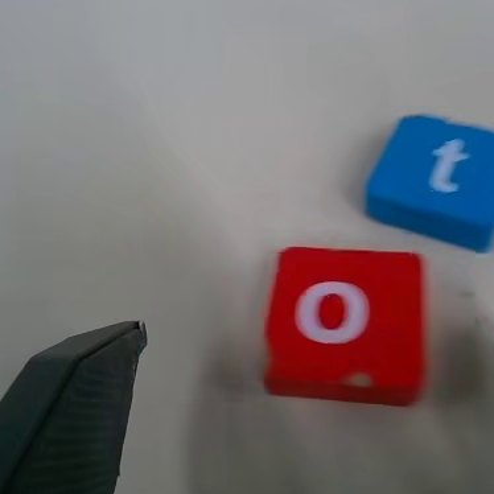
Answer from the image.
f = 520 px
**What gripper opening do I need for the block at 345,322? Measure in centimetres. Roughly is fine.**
Roughly 3 cm.

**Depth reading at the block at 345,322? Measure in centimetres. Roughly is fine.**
Roughly 11 cm.

